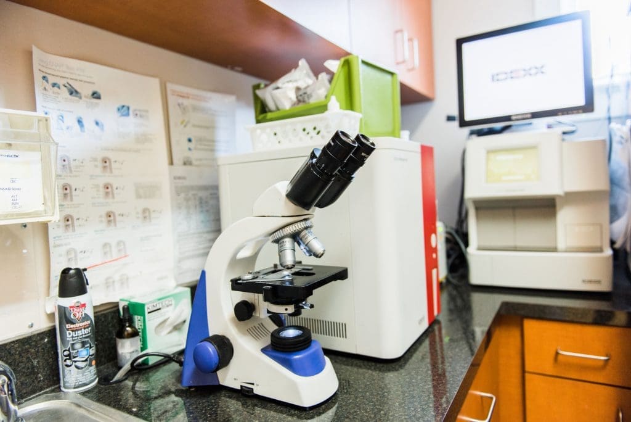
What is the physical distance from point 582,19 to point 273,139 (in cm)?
108

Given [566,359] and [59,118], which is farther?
[566,359]

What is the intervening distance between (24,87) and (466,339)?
3.65 ft

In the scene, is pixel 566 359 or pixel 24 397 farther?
pixel 566 359

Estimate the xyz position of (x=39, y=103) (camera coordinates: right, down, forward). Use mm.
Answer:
(-560, -217, 833)

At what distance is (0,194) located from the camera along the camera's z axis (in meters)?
0.72

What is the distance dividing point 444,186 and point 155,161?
1333 millimetres

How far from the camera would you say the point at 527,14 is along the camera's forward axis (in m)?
1.71

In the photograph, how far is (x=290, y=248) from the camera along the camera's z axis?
2.33 feet

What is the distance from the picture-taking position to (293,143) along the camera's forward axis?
957mm

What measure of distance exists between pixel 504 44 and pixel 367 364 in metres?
1.20

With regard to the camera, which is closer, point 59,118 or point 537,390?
point 59,118

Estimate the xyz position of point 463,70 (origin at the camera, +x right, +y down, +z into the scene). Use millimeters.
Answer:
(542, -512, 1501)

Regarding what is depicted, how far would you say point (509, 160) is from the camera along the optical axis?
137cm

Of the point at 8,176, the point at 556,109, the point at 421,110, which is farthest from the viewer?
the point at 421,110

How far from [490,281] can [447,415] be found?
824mm

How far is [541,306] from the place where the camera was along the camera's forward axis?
1196 mm

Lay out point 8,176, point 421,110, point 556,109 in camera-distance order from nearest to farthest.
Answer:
point 8,176 < point 556,109 < point 421,110

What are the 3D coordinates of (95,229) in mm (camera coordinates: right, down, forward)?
(-497, 43, 930)

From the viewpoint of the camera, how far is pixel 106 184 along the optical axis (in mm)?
952

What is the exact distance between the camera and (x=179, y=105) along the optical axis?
3.69ft

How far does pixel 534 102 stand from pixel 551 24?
9.7 inches

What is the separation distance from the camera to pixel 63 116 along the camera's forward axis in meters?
0.88
